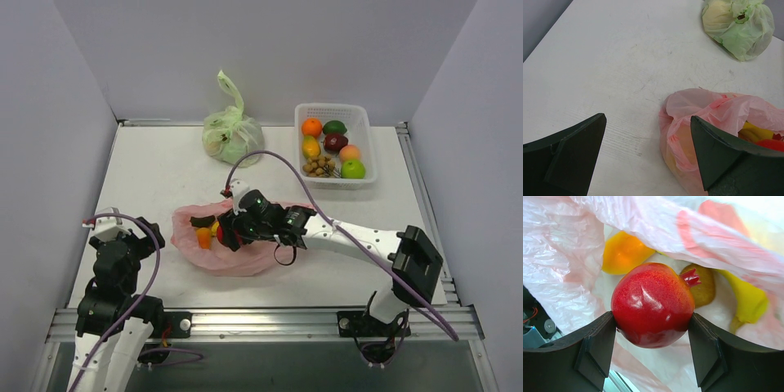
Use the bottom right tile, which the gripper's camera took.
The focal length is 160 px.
Q: With the gripper opened to 3.5 centimeters, will the red pomegranate at x=651, y=298 fit between the fingers? (Y/N)
A: N
